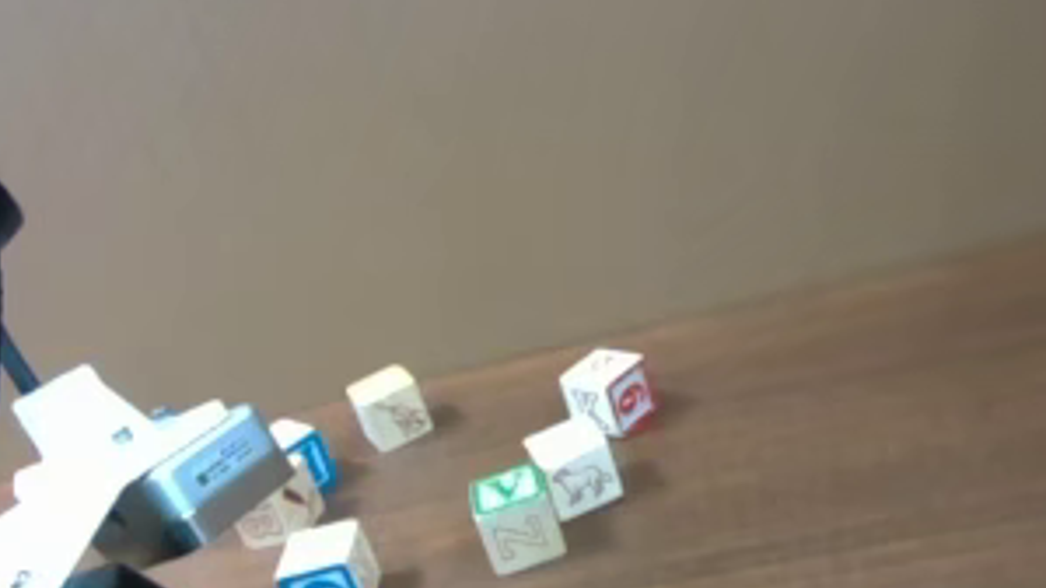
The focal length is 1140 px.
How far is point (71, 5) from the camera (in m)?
0.563
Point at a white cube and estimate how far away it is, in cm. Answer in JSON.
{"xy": [568, 449], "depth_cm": 47.7}
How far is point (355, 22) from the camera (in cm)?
56.8
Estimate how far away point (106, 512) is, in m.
0.270
